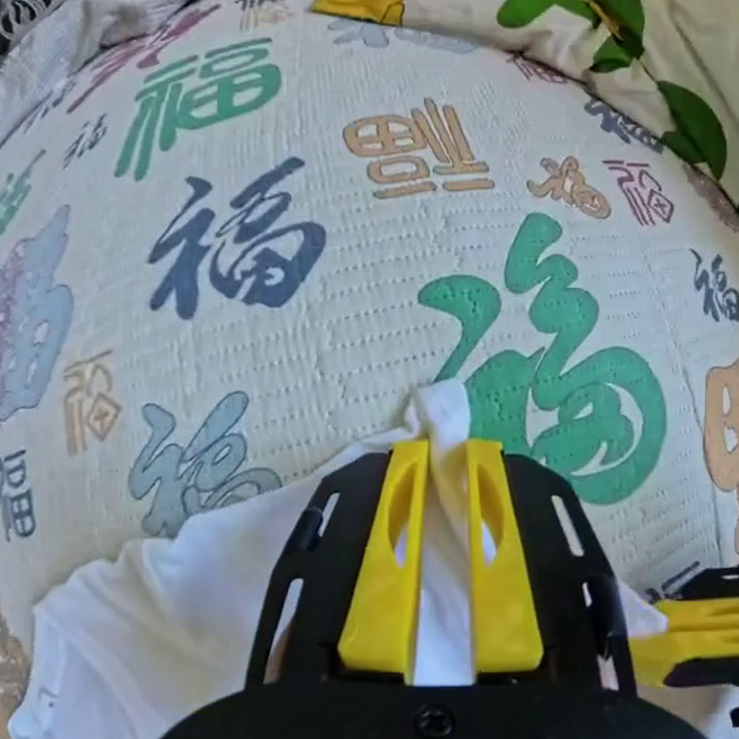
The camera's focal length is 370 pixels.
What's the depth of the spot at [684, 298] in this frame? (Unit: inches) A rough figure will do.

Depth: 7 in.

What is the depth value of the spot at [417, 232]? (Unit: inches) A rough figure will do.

Depth: 8 in.

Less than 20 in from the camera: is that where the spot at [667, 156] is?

Yes.

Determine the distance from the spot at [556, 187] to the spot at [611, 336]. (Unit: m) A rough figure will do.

~0.11 m

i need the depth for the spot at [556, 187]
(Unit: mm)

Estimated at 212 mm.

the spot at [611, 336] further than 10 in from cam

No.

